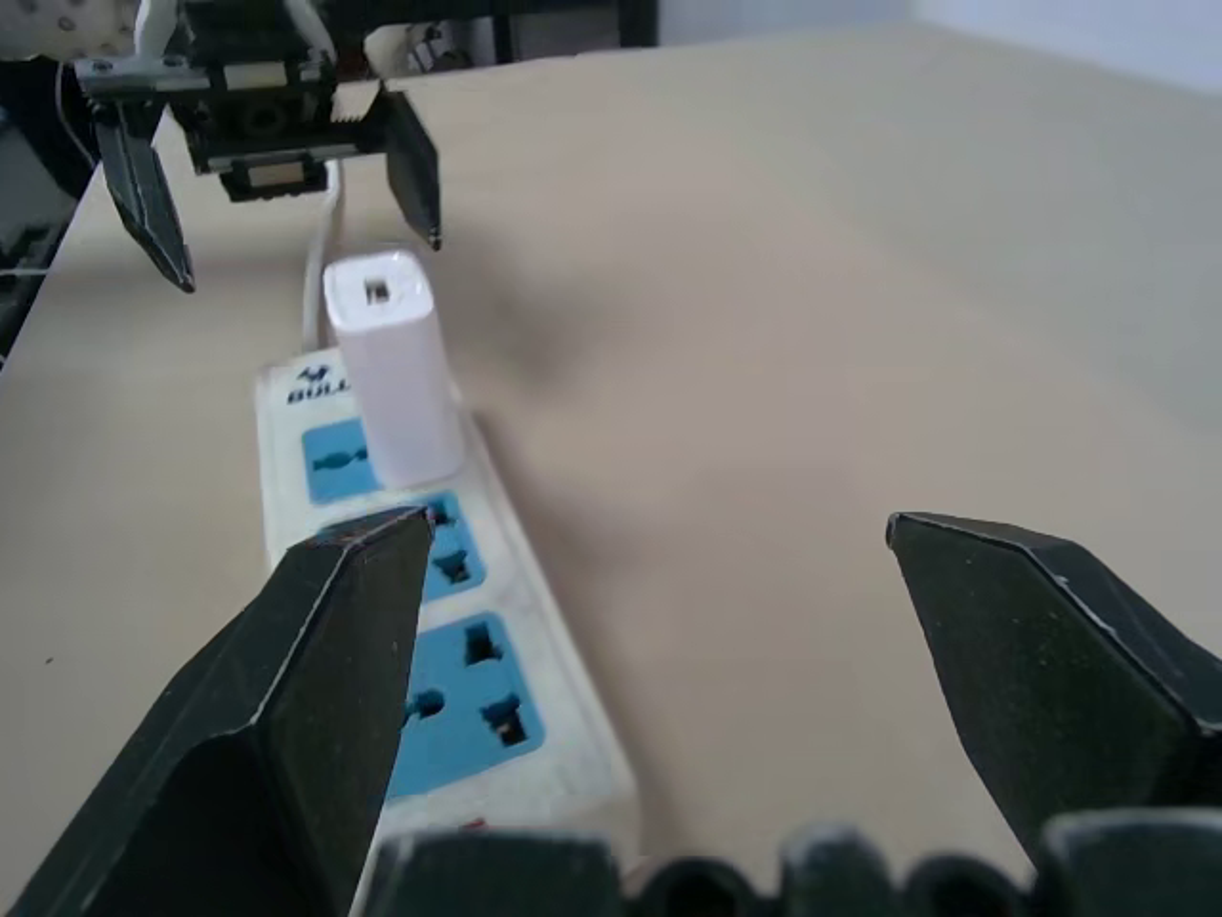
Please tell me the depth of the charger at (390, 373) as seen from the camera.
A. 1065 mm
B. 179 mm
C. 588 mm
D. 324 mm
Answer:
B
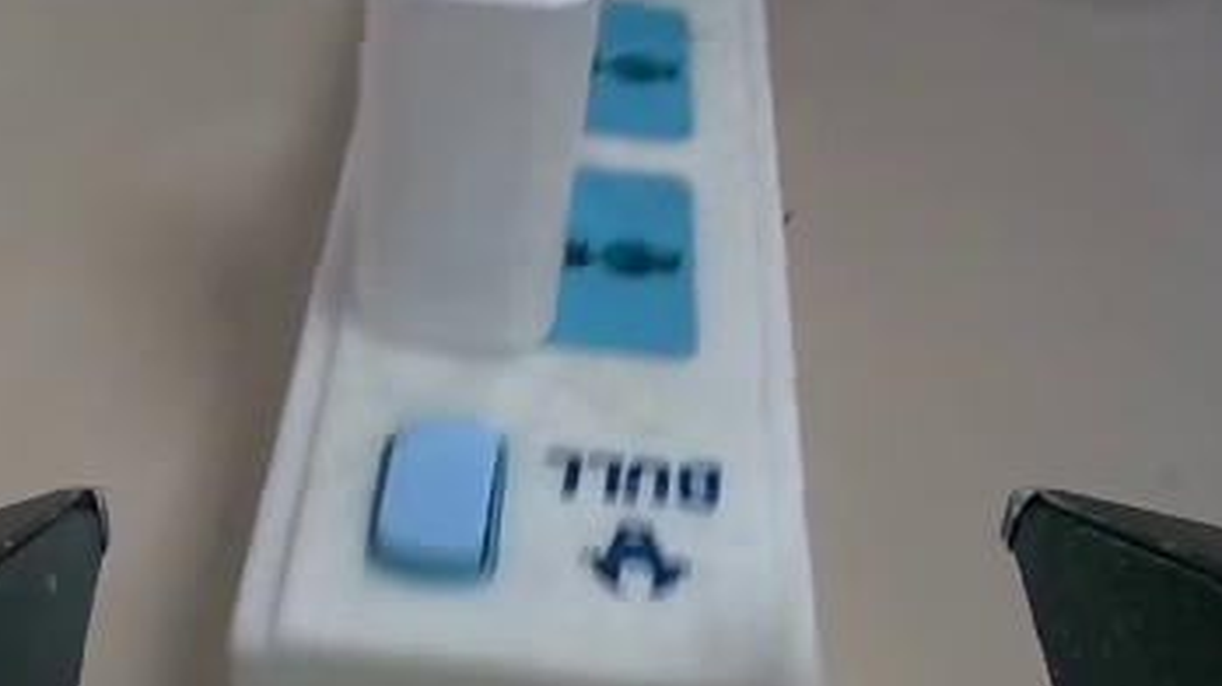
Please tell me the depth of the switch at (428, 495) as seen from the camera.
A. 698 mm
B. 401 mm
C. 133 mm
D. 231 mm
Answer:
C
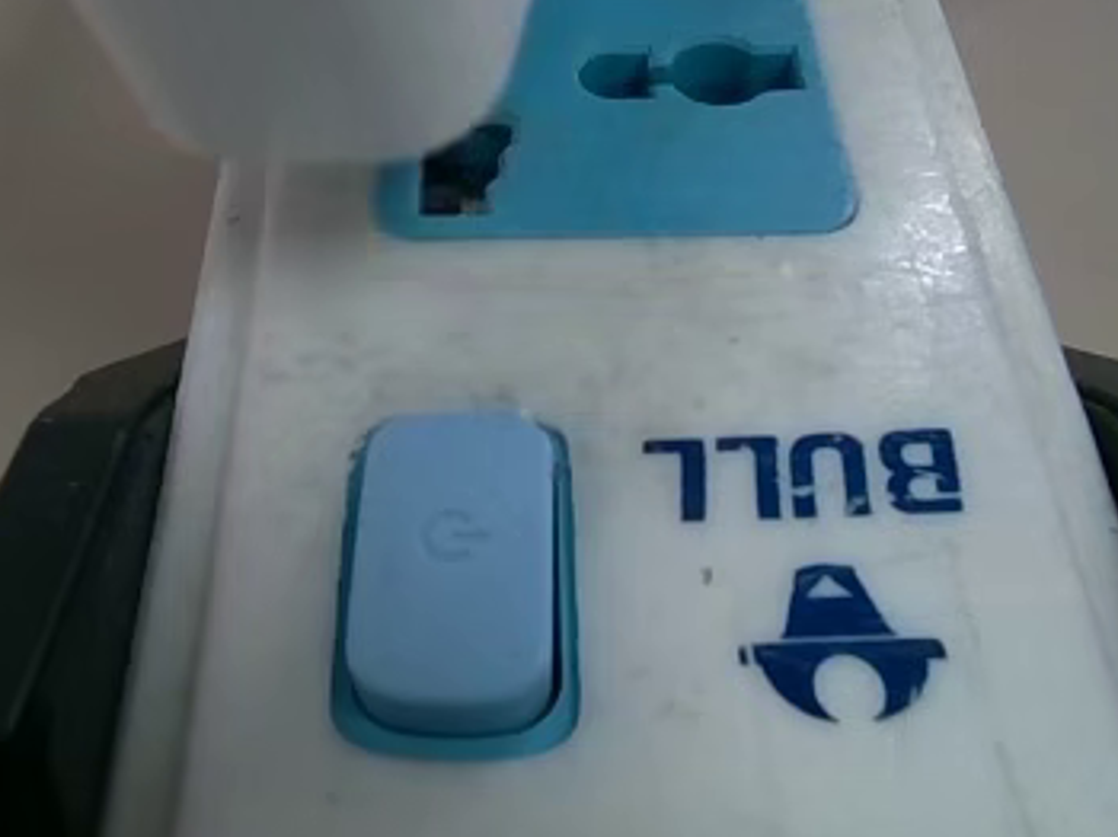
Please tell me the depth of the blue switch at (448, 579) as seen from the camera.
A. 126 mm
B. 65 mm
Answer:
B
